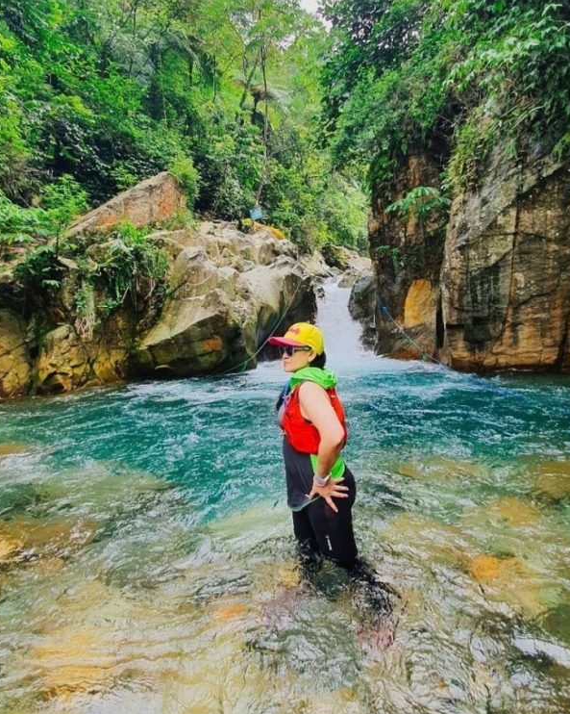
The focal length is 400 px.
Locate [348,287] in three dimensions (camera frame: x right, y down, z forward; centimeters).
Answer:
(274, -309, 1706)

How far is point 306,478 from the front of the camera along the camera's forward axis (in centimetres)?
260

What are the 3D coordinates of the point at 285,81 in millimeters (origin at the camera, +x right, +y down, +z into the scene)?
(6, -17755, 23937)

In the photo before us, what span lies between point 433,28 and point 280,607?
11708mm

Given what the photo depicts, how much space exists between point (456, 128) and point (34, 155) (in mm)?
10756

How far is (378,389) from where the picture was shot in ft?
26.8

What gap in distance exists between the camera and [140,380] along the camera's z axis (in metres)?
9.07

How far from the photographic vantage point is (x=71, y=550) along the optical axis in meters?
3.34

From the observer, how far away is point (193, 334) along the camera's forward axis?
8773mm

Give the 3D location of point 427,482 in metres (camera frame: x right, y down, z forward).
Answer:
(1.43, 1.21, 4.19)

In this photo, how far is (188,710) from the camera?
197 centimetres

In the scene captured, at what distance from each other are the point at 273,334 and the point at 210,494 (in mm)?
7522

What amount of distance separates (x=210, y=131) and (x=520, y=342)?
14.6 meters

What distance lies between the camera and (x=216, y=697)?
204 centimetres

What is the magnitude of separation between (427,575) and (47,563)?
8.73ft

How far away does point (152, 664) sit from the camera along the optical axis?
2207 mm

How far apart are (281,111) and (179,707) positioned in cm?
2399

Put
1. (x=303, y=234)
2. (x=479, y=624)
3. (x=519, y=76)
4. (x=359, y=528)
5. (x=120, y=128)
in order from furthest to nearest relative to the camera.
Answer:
(x=303, y=234) → (x=120, y=128) → (x=519, y=76) → (x=359, y=528) → (x=479, y=624)

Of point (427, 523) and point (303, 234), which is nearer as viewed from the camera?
point (427, 523)

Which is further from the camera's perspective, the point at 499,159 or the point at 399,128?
the point at 399,128

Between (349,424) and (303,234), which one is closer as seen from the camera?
(349,424)

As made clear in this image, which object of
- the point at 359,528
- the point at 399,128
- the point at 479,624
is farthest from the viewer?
the point at 399,128

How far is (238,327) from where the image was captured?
908cm
